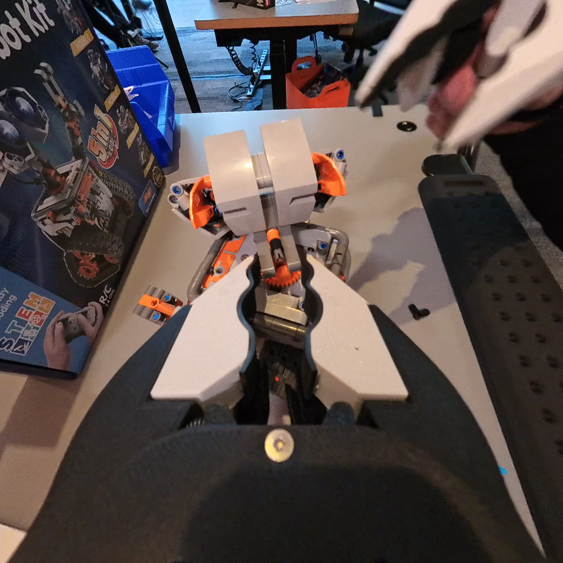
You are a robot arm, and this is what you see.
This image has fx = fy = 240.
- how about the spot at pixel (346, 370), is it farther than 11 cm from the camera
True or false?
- False.
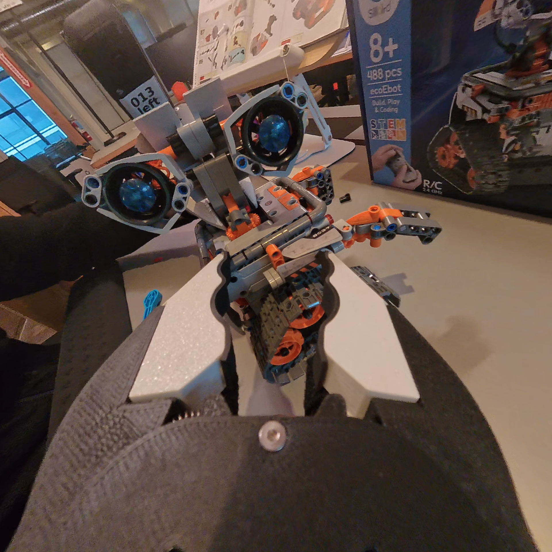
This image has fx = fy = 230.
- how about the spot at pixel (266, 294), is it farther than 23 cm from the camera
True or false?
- False.
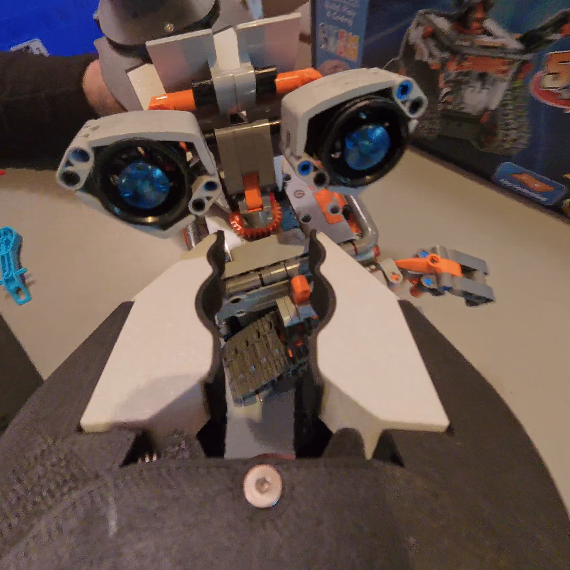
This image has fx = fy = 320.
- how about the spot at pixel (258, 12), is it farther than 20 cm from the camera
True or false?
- True.
